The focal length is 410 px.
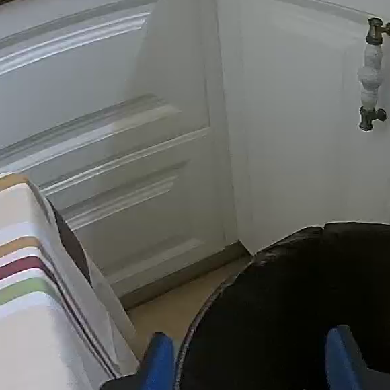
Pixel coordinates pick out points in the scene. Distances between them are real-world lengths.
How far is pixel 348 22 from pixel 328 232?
9.43 inches

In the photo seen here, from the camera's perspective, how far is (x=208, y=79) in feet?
2.321

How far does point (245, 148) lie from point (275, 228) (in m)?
0.156

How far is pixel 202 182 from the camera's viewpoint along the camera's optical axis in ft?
2.702

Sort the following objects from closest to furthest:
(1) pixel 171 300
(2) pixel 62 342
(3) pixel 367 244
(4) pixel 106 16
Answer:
(2) pixel 62 342 < (3) pixel 367 244 < (4) pixel 106 16 < (1) pixel 171 300

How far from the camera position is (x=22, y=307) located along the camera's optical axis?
0.661 ft

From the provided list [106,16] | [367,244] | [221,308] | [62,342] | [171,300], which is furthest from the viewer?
[171,300]

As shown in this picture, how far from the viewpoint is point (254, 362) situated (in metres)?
0.298

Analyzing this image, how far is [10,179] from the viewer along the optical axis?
0.317 m

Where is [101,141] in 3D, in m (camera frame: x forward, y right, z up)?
(0.682, -0.159, 0.091)

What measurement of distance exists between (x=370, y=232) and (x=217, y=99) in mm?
489

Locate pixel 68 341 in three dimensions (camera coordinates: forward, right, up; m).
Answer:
(0.188, -0.064, -0.070)

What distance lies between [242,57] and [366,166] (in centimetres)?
28.1

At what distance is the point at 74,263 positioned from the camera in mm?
340

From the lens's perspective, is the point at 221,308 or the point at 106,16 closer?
the point at 221,308

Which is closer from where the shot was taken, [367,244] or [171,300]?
[367,244]

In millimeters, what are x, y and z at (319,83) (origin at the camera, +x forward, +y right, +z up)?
(480, 150, 140)

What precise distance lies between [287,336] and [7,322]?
229 mm

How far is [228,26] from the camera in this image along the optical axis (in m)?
0.630

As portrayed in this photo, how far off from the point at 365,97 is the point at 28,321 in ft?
1.145

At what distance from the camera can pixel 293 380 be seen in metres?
0.344

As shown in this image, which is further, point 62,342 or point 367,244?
point 367,244

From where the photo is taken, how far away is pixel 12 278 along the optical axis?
0.221 m
